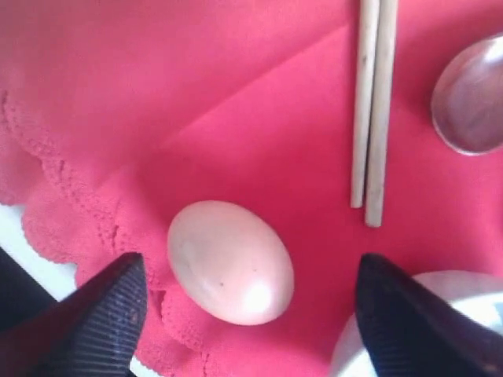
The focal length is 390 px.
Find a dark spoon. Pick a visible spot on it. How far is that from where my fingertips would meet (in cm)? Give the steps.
Where the fingertips would meet: at (254, 282), depth: about 12.0 cm
Dark spoon: at (472, 94), depth: about 14.8 cm
Ahead = object depth - fingertip depth = 14.8 - 12.0 = 2.8 cm
Right of the fingertips: about 8.3 cm
Down from the fingertips: about -6.4 cm
Total distance = sqrt(ahead^2 + right^2 + down^2) = sqrt(2.8^2 + 8.3^2 + (-6.4)^2) = 10.8 cm
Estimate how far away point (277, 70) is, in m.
0.158
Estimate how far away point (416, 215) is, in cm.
17.2
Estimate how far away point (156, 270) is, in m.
0.177
